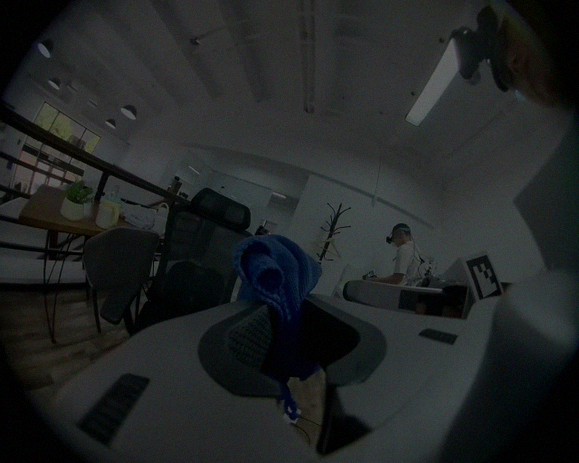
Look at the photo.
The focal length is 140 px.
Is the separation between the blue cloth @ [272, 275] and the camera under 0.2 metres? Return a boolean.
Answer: true
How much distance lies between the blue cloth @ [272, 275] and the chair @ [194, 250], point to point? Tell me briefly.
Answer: Close to 0.77 metres.
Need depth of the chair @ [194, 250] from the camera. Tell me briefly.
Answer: About 0.66 metres from the camera.
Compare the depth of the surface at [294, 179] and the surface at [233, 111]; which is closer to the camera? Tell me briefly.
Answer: The surface at [233, 111] is the nearer one.
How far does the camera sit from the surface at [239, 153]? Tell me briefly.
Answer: Depth: 2.21 metres.
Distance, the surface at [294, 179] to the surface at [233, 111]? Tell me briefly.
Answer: Approximately 2.38 metres.
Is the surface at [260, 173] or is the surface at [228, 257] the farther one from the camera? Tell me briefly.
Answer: The farther one is the surface at [260, 173].
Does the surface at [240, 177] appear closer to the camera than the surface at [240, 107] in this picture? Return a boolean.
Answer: false
